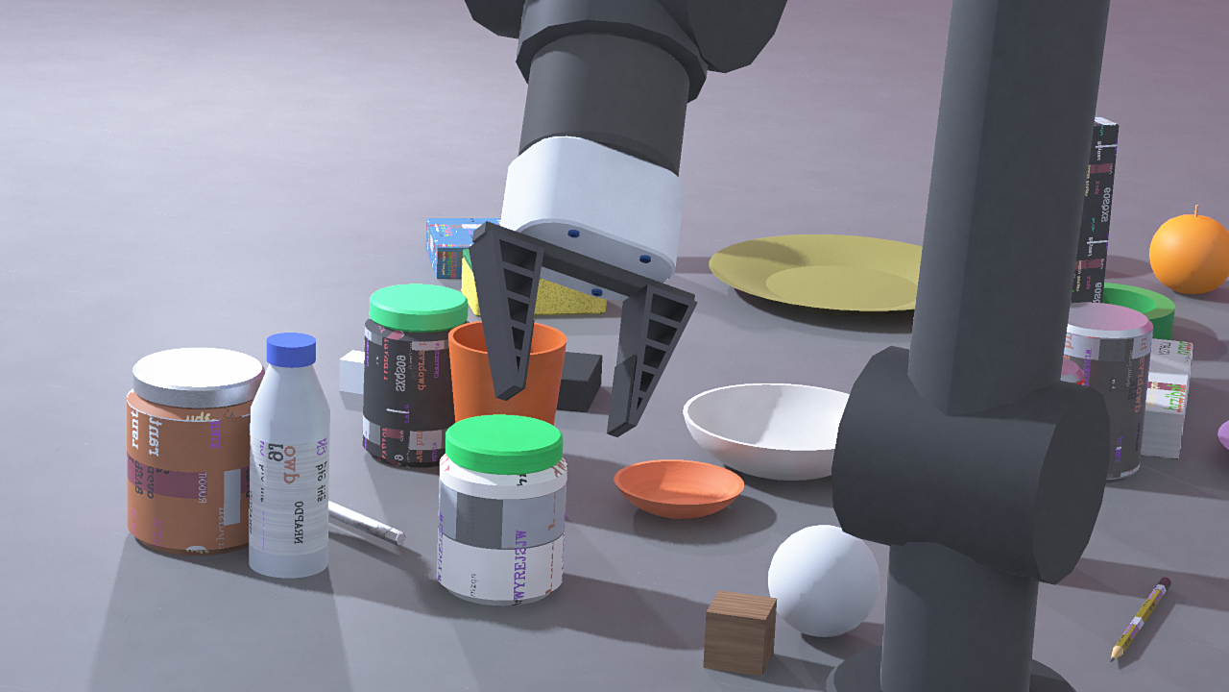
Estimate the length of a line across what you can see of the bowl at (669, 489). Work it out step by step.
Physical span ≈ 8.2 cm
Edges: (618, 489), (742, 489)
Apparent span = 742 - 618 = 124 px
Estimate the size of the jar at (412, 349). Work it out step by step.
Physical span ≈ 12.4 cm
Edges: (396, 465), (422, 285)
Apparent span = √((422 - 396)² + (465 - 285)²) = 182 px
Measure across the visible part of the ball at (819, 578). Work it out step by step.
Physical span ≈ 6.5 cm
Edges: (778, 550), (870, 612)
Apparent span = √((870 - 778)² + (612 - 550)²) = 111 px
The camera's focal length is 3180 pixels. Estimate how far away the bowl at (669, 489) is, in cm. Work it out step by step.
Distance = focal length · physical span / apparent span = 3180 · 8.2 / 124 = 210.3 cm
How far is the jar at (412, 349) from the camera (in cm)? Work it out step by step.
Distance = focal length · physical span / apparent span = 3180 · 12.4 / 182 = 216.7 cm
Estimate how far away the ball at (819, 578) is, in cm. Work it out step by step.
Distance = focal length · physical span / apparent span = 3180 · 6.5 / 111 = 186.2 cm
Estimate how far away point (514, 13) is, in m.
1.394
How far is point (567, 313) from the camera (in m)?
2.509
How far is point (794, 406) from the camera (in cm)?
224.7
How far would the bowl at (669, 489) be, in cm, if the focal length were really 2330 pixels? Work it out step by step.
Distance = focal length · physical span / apparent span = 2330 · 8.2 / 124 = 154.1 cm
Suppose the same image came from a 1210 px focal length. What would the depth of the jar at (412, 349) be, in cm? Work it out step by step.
Distance = focal length · physical span / apparent span = 1210 · 12.4 / 182 = 82.4 cm
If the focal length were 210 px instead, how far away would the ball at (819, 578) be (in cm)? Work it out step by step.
Distance = focal length · physical span / apparent span = 210 · 6.5 / 111 = 12.3 cm
